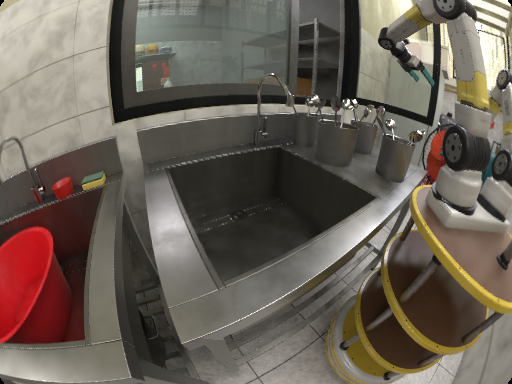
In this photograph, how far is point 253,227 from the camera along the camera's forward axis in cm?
80.6

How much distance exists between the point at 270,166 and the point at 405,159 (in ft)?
2.065

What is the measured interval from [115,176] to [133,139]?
0.701ft

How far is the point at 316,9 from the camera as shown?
1524 mm

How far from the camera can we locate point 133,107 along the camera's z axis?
71.6 centimetres

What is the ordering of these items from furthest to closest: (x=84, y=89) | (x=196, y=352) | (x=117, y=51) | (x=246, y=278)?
(x=196, y=352) → (x=117, y=51) → (x=84, y=89) → (x=246, y=278)

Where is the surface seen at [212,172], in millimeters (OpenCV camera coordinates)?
(-184, -82, 789)

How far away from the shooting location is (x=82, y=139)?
57.6 cm

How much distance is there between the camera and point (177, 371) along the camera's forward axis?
19.87 inches

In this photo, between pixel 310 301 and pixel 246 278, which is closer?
pixel 246 278

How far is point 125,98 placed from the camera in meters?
0.676

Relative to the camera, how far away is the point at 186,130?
2.410ft

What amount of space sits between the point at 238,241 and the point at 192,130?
498mm

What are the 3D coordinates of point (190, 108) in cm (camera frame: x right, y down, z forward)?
(-33.7, -43.0, 87.8)

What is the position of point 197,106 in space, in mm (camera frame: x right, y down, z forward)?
(-304, -445, 892)

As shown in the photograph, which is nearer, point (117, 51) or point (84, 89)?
point (84, 89)

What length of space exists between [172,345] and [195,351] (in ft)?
0.451

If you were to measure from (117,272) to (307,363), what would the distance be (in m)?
1.009

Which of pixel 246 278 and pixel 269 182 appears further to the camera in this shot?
pixel 269 182

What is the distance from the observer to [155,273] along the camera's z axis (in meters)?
0.852

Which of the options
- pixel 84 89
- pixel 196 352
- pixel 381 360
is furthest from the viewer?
pixel 196 352

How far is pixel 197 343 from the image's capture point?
20.5cm

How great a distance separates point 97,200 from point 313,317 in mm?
1087
